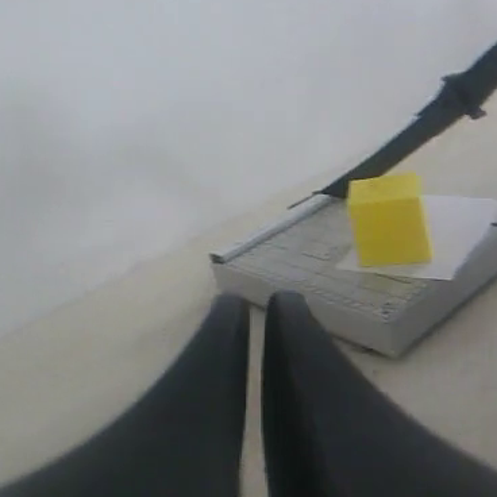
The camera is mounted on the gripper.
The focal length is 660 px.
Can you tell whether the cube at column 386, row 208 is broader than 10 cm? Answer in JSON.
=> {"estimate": false}
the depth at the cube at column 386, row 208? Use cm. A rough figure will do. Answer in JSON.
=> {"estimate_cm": 55}
